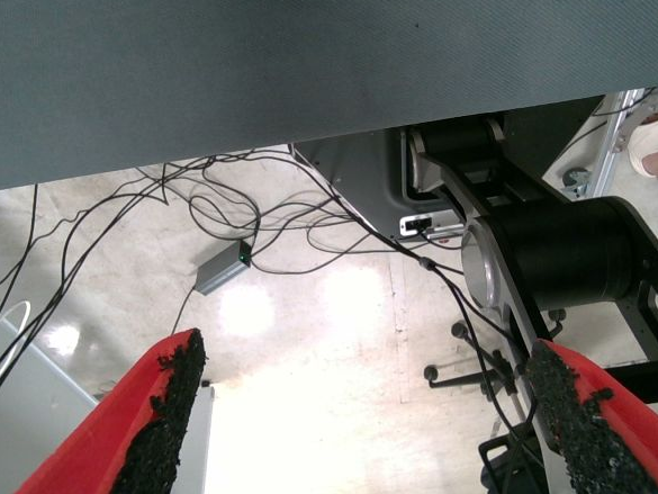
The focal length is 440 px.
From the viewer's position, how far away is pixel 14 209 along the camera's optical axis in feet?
3.755

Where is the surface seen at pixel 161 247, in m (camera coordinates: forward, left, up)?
(1.317, 0.506, 0.000)

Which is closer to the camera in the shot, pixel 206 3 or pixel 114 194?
pixel 206 3

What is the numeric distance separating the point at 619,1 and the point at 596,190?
125.3 centimetres

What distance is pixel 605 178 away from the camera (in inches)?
47.54

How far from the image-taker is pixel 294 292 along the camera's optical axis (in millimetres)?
1505

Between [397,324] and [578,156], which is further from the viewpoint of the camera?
[397,324]

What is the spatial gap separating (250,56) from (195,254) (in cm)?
125.2

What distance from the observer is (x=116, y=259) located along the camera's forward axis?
1337 mm

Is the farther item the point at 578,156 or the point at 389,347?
the point at 389,347

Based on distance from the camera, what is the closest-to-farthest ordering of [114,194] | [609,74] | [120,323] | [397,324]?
[609,74] → [114,194] → [120,323] → [397,324]

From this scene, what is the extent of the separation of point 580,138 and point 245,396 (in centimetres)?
163.4

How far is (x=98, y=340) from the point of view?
159.4cm

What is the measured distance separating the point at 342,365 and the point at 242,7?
70.59 inches

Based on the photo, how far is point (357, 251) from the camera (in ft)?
4.580

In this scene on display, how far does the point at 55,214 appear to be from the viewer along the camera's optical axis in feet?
3.829

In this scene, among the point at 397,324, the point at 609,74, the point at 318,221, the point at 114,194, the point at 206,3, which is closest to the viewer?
the point at 206,3

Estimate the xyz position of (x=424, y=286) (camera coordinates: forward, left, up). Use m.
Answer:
(1.547, -0.337, -0.139)

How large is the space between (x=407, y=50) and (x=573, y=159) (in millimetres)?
1228

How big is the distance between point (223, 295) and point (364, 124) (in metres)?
1.371

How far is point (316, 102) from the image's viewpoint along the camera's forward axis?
179mm

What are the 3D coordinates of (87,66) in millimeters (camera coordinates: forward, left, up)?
(162, 91, 67)

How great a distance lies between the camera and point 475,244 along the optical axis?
1.672ft
